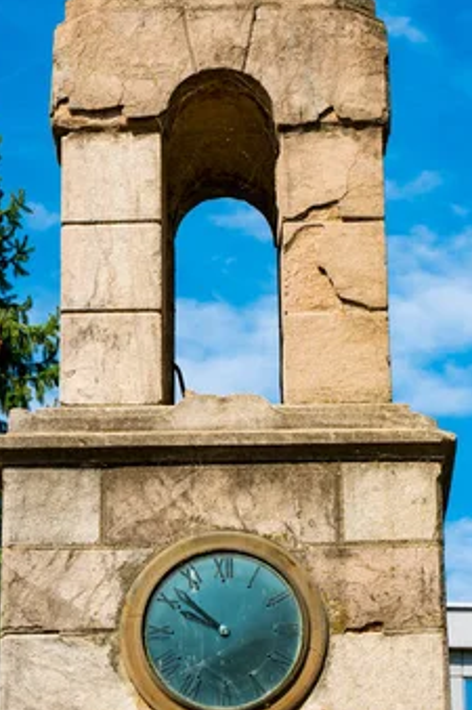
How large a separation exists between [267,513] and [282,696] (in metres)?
0.70

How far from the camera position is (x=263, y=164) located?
9725mm

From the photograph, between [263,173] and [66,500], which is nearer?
[66,500]

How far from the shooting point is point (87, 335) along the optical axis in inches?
330

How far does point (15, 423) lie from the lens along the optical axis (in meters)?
8.16

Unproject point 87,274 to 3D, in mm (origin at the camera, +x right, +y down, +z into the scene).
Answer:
(-606, -328, 8482)

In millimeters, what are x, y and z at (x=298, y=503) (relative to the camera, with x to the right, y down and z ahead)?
(239, 561, 7950)

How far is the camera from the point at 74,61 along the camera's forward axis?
345 inches

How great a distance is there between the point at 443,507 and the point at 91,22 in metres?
2.54

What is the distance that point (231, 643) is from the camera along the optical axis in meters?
7.73

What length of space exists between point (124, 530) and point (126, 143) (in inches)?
67.2

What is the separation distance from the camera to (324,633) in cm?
776

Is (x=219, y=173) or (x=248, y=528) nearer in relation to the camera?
(x=248, y=528)

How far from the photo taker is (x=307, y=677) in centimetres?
769

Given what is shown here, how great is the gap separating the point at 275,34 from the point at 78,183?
3.45 ft

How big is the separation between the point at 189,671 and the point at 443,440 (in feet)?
4.26

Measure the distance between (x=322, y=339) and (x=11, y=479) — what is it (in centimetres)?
137

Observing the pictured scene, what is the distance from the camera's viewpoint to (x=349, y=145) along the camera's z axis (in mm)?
8657

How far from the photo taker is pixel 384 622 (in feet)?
25.6

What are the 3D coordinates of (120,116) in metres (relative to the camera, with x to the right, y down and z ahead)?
(-0.48, -0.99, 8.68)

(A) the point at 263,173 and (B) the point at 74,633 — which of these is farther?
(A) the point at 263,173
